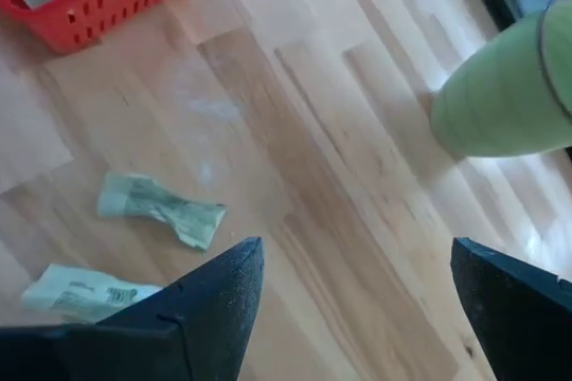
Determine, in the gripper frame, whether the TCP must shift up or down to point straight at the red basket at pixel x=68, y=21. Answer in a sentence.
In the gripper's frame, pointing straight at the red basket at pixel x=68, y=21 requires the gripper to move up.
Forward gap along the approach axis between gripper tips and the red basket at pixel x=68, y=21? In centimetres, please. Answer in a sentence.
The forward distance from the fingertips along the tool axis to the red basket at pixel x=68, y=21 is 6.9cm.
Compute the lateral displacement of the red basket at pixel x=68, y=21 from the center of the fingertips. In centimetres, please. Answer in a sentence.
The TCP must translate sideways to align with the red basket at pixel x=68, y=21, by 12.4cm left.
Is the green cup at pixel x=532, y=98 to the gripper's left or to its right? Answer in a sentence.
Horizontally, the green cup at pixel x=532, y=98 is offset from the gripper to the right.
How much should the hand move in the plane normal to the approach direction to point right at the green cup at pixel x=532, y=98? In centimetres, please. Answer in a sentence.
To center the green cup at pixel x=532, y=98 on the tool axis, the gripper moves 10.4cm right and 3.7cm up.
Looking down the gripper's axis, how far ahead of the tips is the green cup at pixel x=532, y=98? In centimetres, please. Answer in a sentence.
The approach depth from the fingertips to the green cup at pixel x=532, y=98 is about 10.3cm.
